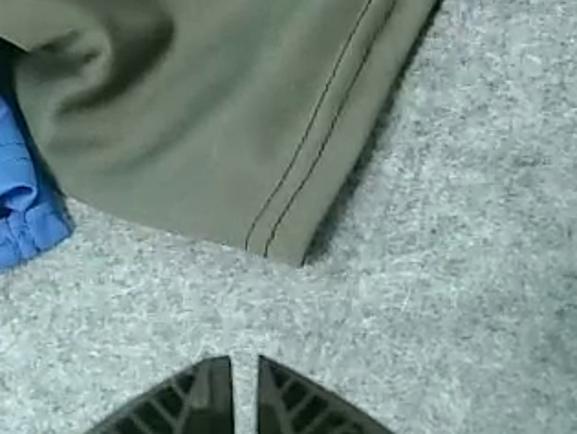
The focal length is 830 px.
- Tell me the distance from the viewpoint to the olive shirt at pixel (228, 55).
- about 27.5 centimeters
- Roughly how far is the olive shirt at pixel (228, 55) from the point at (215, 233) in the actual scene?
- about 6.0 centimeters
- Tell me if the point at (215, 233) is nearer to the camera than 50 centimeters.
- yes
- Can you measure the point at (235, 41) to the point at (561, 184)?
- about 11.3 centimeters
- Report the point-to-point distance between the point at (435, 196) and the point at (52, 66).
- about 13.5 centimeters
